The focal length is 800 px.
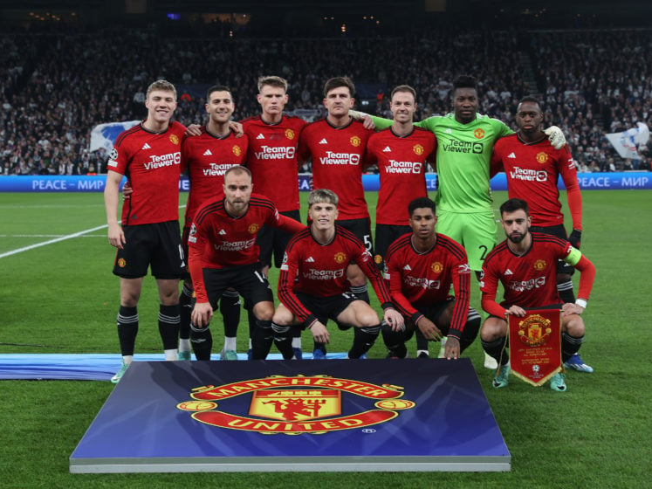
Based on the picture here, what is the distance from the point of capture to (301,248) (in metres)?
5.66

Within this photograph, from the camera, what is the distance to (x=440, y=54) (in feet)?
123

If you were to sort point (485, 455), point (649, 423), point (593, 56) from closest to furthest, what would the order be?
point (485, 455), point (649, 423), point (593, 56)

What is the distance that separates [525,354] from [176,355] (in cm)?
252

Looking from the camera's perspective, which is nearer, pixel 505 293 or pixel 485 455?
pixel 485 455

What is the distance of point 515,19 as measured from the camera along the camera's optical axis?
39745 mm

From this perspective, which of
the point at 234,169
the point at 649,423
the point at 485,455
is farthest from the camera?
the point at 234,169

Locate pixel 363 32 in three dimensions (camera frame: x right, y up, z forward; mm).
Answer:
(1844, 10401, 39155)

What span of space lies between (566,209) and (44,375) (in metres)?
15.4

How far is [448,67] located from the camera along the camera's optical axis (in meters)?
37.1

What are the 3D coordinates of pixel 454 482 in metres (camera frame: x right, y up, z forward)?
(0.61, -1.12, 3.76)

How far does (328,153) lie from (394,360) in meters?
1.92

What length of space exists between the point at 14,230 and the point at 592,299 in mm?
11812

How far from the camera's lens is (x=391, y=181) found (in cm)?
622

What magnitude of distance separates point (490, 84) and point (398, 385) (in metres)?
32.8

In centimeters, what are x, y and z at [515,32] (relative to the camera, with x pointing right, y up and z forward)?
(924, 1033, 3887)

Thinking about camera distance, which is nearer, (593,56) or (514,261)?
(514,261)

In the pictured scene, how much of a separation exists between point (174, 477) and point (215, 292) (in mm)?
2088

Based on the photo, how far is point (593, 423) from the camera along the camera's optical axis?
4628 mm

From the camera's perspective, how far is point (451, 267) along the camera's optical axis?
18.5 ft

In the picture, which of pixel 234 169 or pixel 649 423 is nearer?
pixel 649 423

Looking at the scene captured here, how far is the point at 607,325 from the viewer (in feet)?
24.3

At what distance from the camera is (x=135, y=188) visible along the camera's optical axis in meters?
5.71
